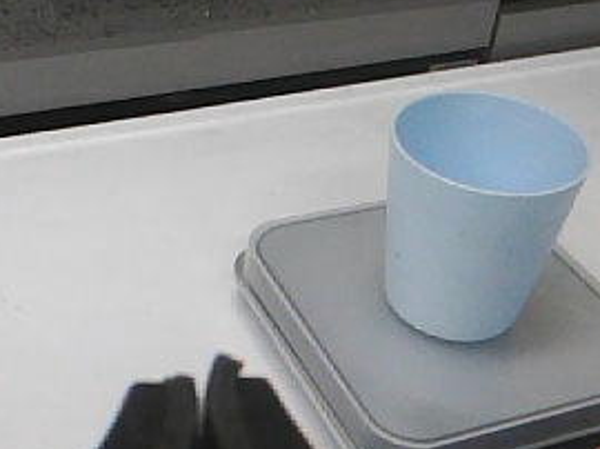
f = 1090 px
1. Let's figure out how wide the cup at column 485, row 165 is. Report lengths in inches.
About 2.5 in.
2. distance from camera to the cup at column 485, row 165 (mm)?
About 459 mm.
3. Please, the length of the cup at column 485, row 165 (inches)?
About 4.0 in.
